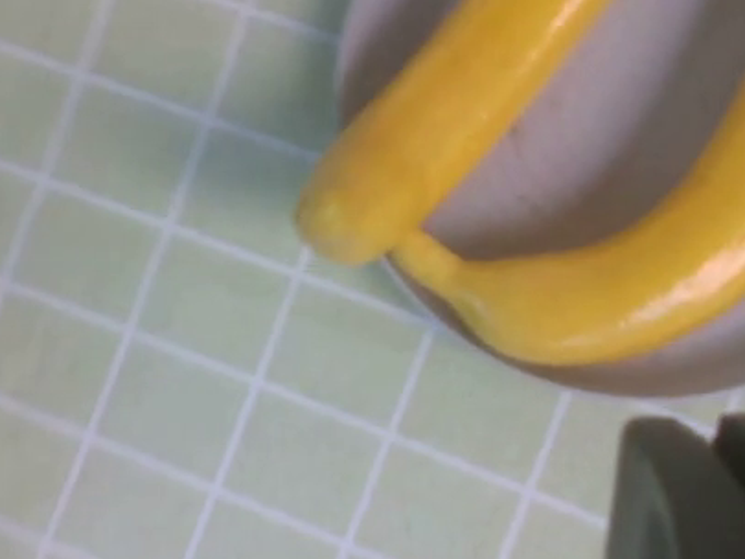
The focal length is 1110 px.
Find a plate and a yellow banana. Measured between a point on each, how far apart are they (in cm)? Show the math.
Plate: at (626, 118), depth ≈ 36.6 cm
Yellow banana: at (414, 146), depth ≈ 32.7 cm
Difference in the image plane ≈ 7.5 cm
Depth difference = 36.6 - 32.7 = 3.9 cm
Distance = sqrt(difference in the image plane^2 + depth difference^2) = sqrt(7.5^2 + 3.9^2) = 8.5 cm
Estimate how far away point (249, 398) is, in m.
0.38
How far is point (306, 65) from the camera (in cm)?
38.5
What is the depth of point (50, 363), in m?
0.39
